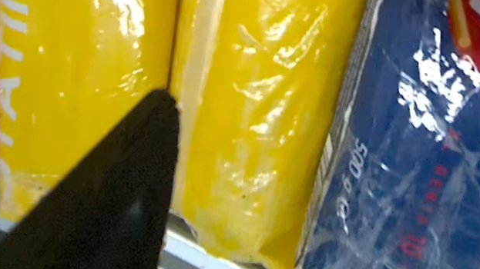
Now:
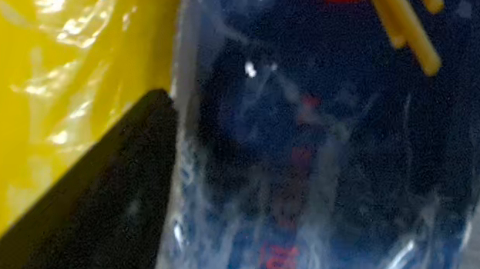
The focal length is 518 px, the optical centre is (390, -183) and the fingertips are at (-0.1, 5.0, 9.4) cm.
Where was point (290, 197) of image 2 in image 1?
[428, 200]
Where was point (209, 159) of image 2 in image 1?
[376, 162]
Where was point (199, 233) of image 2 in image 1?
[360, 214]
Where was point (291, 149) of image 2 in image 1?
[435, 165]
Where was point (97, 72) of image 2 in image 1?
[292, 86]
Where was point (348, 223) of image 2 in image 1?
[465, 227]
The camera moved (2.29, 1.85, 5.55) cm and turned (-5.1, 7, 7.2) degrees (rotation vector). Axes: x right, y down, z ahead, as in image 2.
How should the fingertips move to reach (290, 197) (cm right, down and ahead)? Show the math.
Same point in image 1: (428, 200)
Lens distortion: small
Corrected for the turn = (428, 200) rotated by (5.1, -7, -7.2) degrees = (406, 128)
Disparity in x = 406 - 290 = 116 px
Pixels from centre = 406 - 390 = 16 px
Depth = (focal length * move right - pixels from centre * move ahead) / disparity = (518 * 2.29 - 16 * 5.55) / 116 = (1186.22 - 88.8) / 116 = 1097.42 / 116 = 9.5 cm
Right of the camera: about -1.8 cm
Down from the camera: about 6.5 cm
Offset = (right, down, depth) - fingertips = (-1.8, 6.5, 9.5) - (-0.1, 5.0, 9.4) = (-1.7, 1.5, 0.1) cm
Between the fingers? maybe
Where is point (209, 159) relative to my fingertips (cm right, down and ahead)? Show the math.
Same point in image 1: (376, 162)
Lens distortion: small
Corrected for the turn = (376, 162) rotated by (5.1, -7, -7.2) degrees = (353, 104)
Disparity in x = 353 - 209 = 144 px
Pixels from centre = 353 - 390 = -37 px
Depth = (focal length * move right - pixels from centre * move ahead) / disparity = (518 * 2.29 - (-37) * 5.55) / 144 = (1186.22 - (-205.35)) / 144 = 1391.57 / 144 = 9.7 cm
Right of the camera: about -3.4 cm
Down from the camera: about 6.0 cm
Offset = (right, down, depth) - fingertips = (-3.4, 6.0, 9.7) - (-0.1, 5.0, 9.4) = (-3.3, 1.0, 0.3) cm
Between the fingers? maybe
